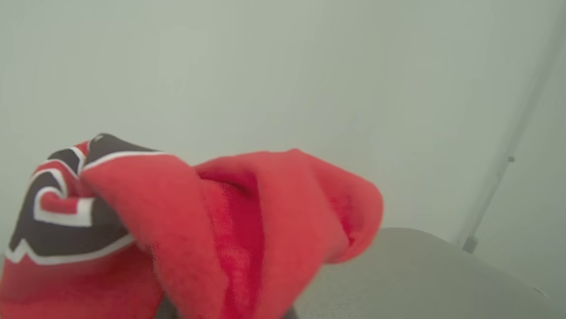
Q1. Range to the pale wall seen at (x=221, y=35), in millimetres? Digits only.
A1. 691

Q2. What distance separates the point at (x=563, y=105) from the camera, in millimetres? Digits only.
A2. 993

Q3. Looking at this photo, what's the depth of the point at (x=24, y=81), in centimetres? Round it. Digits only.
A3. 53

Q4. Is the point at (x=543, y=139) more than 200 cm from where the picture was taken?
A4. no

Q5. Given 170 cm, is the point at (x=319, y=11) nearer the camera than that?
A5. yes

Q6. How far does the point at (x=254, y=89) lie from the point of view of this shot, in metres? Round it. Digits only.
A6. 0.77

